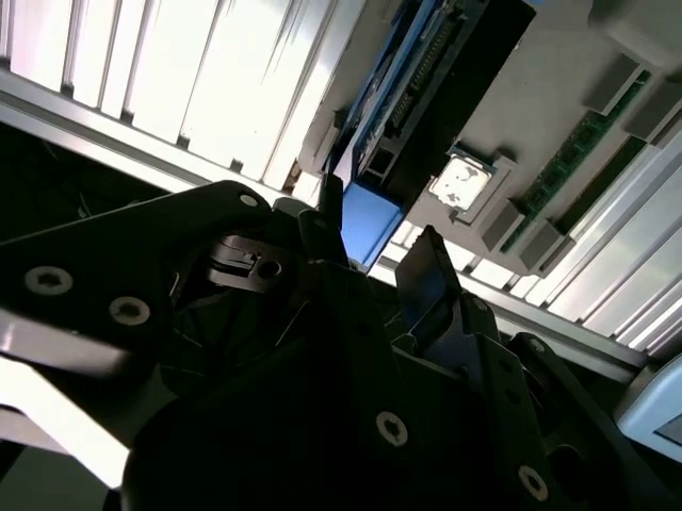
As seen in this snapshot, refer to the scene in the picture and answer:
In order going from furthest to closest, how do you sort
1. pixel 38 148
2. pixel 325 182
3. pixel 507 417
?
1. pixel 38 148
2. pixel 325 182
3. pixel 507 417

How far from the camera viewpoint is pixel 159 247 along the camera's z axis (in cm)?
8.1

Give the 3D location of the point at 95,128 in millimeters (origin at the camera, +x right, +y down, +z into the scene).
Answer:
(-170, -87, 290)

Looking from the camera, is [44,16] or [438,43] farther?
[44,16]

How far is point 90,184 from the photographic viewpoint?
1.183 m

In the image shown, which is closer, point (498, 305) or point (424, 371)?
point (424, 371)

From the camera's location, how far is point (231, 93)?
0.911 feet

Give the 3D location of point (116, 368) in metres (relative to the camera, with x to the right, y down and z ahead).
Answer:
(-0.033, 0.017, 0.063)

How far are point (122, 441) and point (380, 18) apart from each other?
0.853ft

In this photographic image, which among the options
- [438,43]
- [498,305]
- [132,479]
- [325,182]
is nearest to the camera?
[132,479]

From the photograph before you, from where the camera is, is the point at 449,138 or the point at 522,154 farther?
the point at 522,154

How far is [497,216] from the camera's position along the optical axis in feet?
1.009

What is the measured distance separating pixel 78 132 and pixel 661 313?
489 mm

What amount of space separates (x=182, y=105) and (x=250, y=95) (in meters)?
0.047

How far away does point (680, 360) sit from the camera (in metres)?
0.354

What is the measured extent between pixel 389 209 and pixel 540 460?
89 millimetres

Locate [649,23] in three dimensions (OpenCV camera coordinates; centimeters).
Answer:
(9.4, -7.0, 12.6)

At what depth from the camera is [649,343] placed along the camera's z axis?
0.381 metres

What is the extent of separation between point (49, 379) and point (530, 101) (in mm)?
292

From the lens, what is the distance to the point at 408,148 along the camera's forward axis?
0.451 feet

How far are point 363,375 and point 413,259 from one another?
8.9cm

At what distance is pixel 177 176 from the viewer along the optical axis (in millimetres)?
308

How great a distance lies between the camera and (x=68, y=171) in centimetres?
116.5
